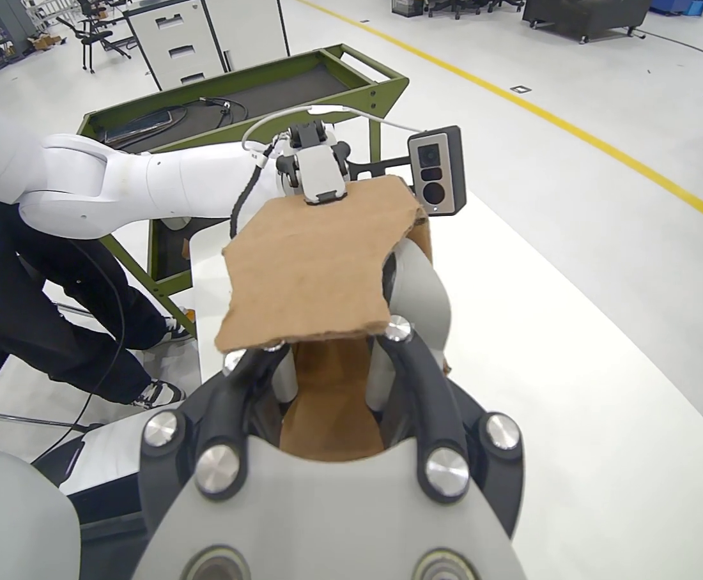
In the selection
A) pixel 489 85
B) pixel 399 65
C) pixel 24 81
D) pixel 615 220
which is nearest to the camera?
pixel 615 220

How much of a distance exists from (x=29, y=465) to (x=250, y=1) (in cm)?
168.6

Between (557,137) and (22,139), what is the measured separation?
2379 mm

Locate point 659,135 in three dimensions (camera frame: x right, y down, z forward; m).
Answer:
(1.955, -0.959, 1.729)

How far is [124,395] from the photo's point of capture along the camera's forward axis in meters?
0.861

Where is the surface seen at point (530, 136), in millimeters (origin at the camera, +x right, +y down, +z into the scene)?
(1134, -971, 1828)

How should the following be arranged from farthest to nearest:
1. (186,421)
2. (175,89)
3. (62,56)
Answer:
(62,56) > (175,89) > (186,421)

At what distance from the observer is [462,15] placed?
3.412 meters

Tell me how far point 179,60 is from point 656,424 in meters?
1.823

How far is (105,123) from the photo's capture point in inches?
25.95

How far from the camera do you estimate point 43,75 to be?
2.867 metres

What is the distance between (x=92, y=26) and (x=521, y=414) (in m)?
4.883

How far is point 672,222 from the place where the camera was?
1.339m

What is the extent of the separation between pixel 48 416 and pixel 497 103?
299.0 cm

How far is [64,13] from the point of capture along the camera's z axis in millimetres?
2976

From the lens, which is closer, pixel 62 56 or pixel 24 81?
pixel 24 81

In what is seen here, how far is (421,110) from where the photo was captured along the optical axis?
6.916 ft

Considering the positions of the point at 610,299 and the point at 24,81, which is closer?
the point at 610,299

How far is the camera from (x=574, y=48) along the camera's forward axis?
260.5cm

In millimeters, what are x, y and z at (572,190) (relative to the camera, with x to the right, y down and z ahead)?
(1149, -518, 1526)

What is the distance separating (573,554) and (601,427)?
0.473 ft

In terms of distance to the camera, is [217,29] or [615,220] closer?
[217,29]

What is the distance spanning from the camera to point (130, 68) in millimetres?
2850
